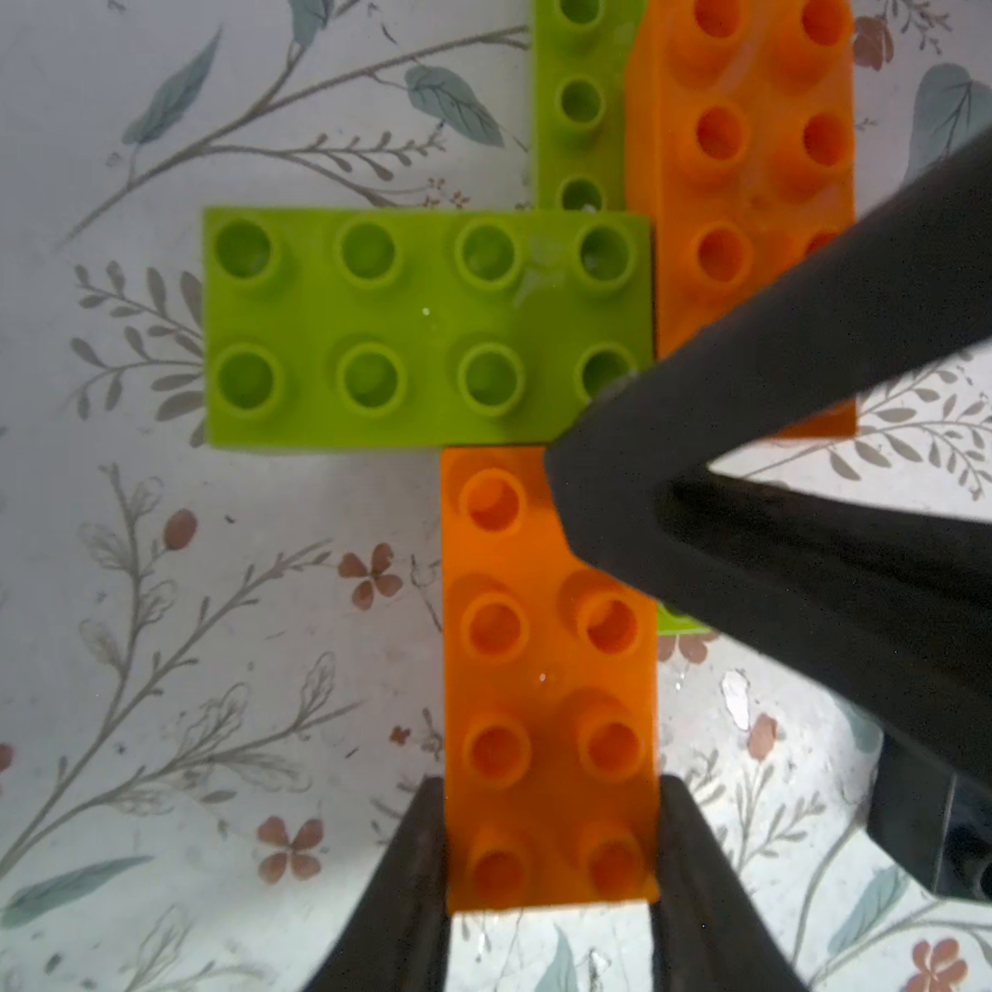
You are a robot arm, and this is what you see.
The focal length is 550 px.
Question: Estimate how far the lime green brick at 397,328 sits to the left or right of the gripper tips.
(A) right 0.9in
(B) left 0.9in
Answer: B

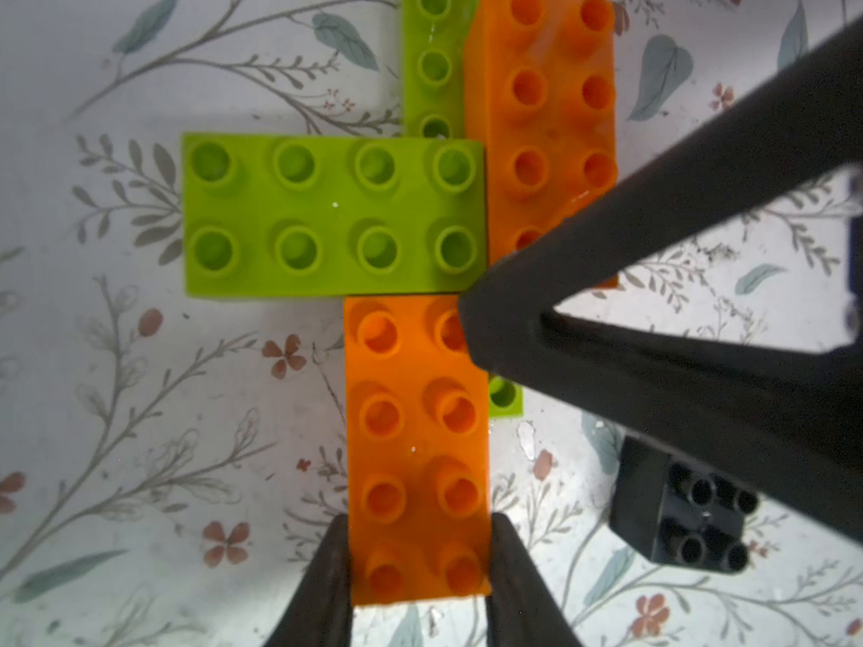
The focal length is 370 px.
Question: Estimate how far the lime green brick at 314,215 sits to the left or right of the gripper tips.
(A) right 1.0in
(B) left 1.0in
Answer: B

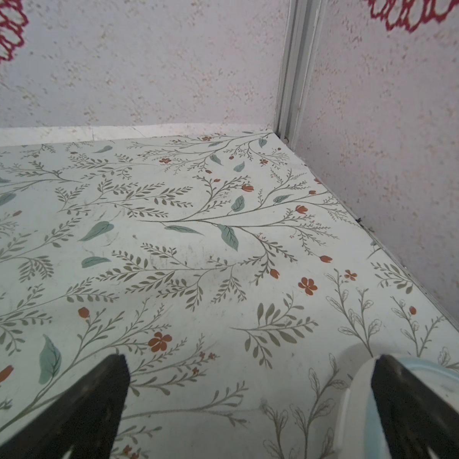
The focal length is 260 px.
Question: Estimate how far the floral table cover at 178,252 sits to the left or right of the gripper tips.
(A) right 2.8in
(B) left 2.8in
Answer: B

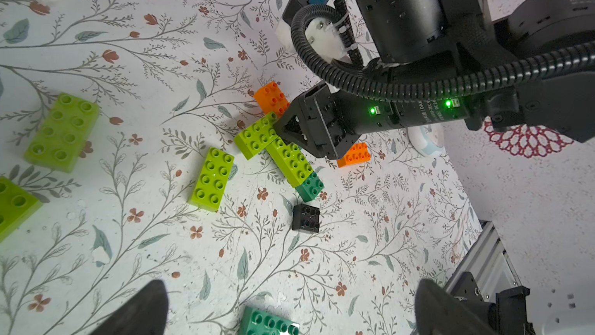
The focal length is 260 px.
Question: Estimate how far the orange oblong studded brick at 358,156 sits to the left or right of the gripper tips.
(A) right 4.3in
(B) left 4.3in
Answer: A

